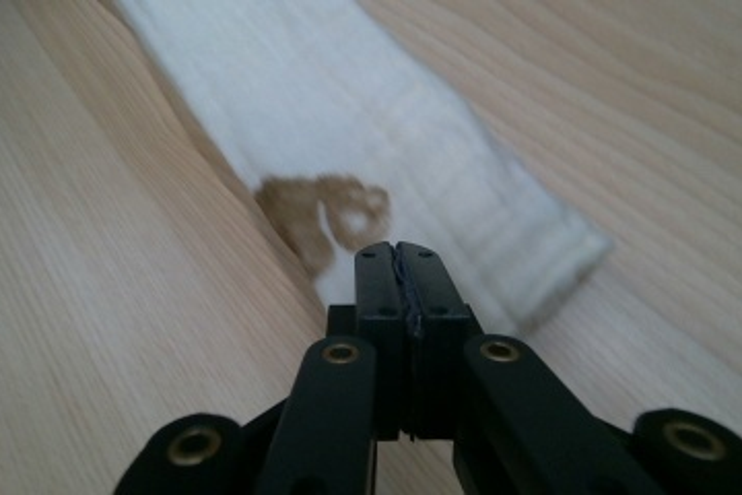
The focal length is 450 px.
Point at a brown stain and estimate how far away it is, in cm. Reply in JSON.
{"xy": [355, 201], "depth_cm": 14.6}
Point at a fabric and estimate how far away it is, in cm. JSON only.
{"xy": [361, 149], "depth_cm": 15.4}
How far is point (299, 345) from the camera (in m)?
0.127
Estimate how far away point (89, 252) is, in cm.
14.6
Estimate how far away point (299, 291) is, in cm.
13.4
